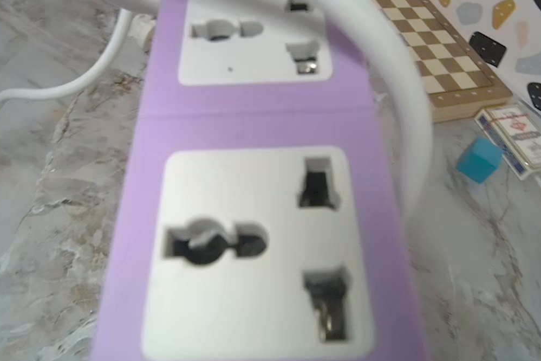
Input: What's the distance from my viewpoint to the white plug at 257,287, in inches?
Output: About 2 inches
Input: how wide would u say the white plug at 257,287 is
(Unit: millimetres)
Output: About 34 millimetres
